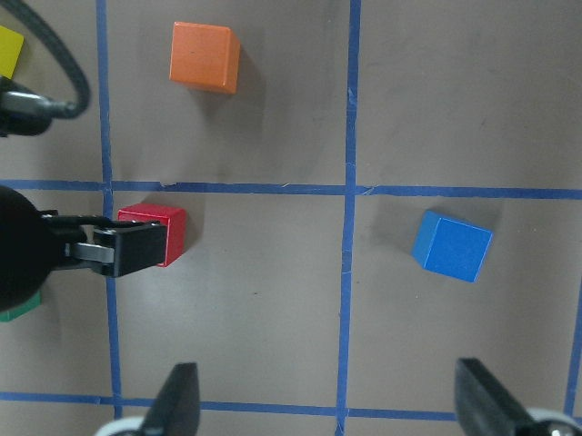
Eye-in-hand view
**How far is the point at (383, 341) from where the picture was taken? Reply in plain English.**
Depth: 44.0 cm.

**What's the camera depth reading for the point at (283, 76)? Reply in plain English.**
Maybe 40.4 cm.

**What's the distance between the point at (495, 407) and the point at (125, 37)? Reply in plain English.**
I get 42.8 cm.

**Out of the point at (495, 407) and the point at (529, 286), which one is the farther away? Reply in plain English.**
The point at (529, 286) is further away.

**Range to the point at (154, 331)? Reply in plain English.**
Maybe 45.1 cm.

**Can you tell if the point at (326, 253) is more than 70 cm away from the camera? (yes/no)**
no

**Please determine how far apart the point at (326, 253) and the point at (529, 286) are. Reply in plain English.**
Looks like 20.8 cm.

